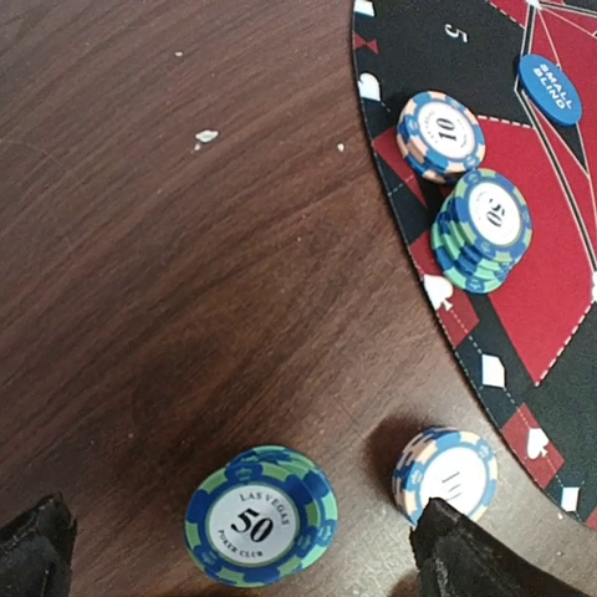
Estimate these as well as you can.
> What lateral offset separates the smooth blue button from the gripper's fingertips? Round it.
It comes to 17 centimeters right.
> Tell me how much farther the gripper must advance to line up with the smooth blue button. Round it.
15 centimeters from the fingertips.
> Before grasping, in my camera's picture, do I need to go up or down to point straight at the smooth blue button?
Go up to aim at the smooth blue button.
